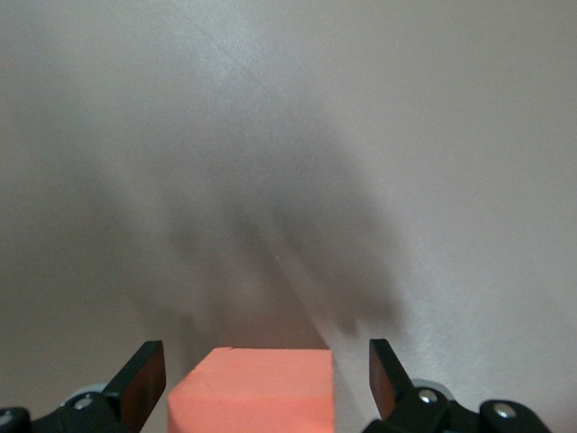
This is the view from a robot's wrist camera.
the block at 241,390 depth from viewpoint	0.135 meters.
the block at 241,390 left/right from fingers	Left 0.009 meters.
